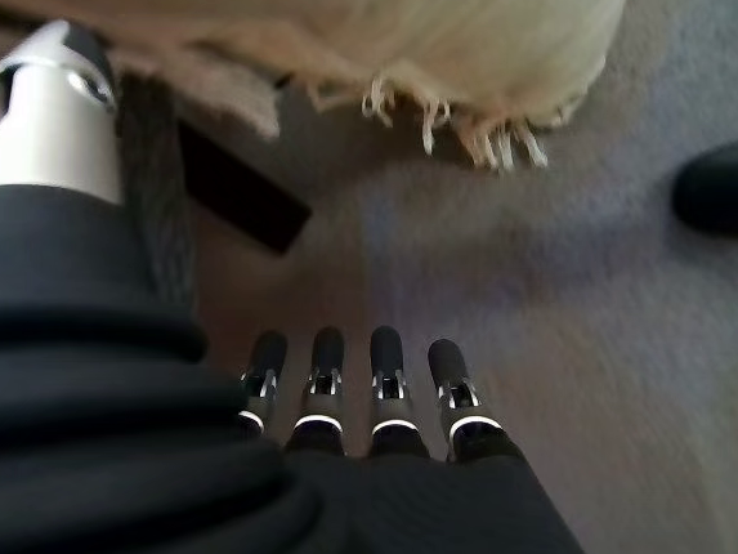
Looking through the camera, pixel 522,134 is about 404 millimeters away.
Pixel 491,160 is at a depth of 411 millimeters.
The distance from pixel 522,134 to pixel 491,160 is 36 millimeters.
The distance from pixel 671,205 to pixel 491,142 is 170 millimeters.
